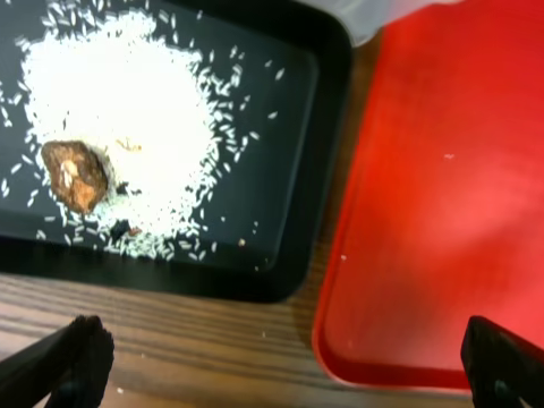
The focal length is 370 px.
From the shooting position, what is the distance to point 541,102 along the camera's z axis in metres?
0.31

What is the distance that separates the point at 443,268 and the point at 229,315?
0.19 meters

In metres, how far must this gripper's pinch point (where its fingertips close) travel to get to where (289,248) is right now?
0.17

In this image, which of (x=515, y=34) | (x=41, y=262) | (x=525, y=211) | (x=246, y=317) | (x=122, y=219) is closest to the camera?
(x=41, y=262)

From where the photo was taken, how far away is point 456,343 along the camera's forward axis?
32.5cm

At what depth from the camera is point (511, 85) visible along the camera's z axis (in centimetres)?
30.5

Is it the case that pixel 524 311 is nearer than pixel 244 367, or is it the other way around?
pixel 244 367

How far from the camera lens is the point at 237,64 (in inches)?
9.85

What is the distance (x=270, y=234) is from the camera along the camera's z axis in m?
0.27

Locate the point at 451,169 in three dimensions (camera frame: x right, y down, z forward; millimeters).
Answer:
(150, -29, 301)

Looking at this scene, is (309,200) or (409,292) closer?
(309,200)

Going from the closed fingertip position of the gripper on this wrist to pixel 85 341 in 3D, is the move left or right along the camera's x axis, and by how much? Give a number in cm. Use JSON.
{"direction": "left", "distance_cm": 4.6}

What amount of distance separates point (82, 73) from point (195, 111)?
0.231 ft

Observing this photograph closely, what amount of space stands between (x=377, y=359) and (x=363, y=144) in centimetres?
18.1

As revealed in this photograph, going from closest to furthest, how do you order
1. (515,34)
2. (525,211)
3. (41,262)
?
(41,262) → (515,34) → (525,211)

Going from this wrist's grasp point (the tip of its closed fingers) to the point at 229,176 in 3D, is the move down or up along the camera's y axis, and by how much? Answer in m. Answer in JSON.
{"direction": "up", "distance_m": 0.053}

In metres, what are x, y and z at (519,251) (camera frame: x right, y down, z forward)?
(0.230, 0.044, 0.329)

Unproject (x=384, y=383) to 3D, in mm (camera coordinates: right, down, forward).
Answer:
(95, 151, 304)

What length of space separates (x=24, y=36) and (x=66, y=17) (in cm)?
2.6

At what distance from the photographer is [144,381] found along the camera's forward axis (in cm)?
26.4

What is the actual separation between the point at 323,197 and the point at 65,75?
17.6 centimetres

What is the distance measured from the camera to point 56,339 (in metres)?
0.08

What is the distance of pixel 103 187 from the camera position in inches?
8.75

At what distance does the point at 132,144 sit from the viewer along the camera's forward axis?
0.24m

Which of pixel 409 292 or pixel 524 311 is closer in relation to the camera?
pixel 409 292

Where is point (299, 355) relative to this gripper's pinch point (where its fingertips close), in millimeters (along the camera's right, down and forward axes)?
(19, 86, 195)

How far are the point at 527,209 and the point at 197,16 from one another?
32.1cm
